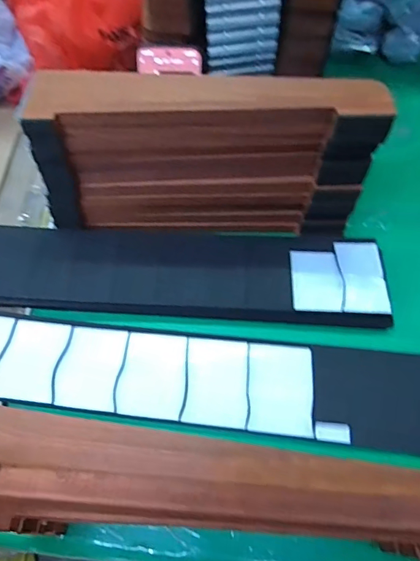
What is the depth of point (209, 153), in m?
0.430
